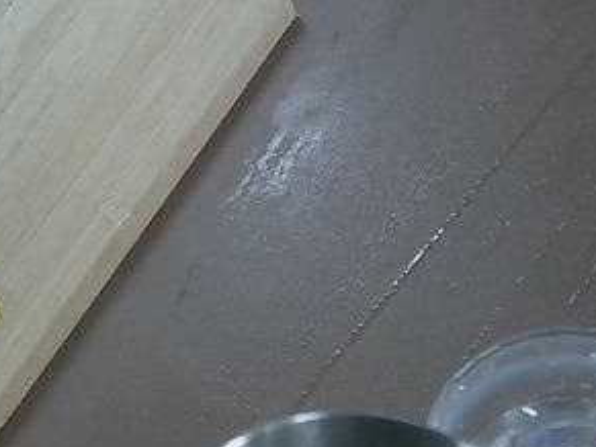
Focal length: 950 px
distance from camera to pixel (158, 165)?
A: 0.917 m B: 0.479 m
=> B
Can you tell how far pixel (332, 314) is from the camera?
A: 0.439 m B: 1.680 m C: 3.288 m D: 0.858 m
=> A
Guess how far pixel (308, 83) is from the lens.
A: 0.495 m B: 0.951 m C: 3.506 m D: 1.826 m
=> A
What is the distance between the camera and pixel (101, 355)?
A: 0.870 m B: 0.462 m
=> B
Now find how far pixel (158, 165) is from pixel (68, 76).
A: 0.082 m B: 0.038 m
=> A
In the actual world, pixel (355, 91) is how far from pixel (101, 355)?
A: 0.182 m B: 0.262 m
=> A
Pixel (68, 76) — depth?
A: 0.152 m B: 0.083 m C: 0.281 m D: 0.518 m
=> D
